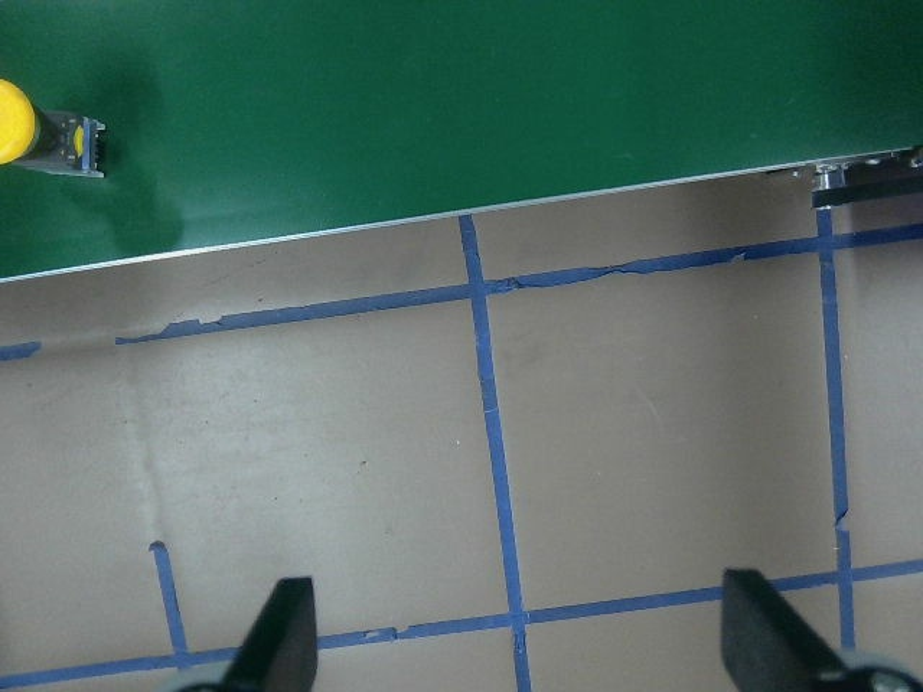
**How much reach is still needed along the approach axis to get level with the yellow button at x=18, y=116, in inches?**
about 6.5in

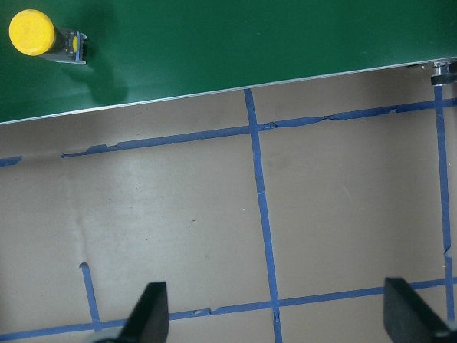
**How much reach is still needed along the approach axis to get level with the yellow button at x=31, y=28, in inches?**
about 6.3in

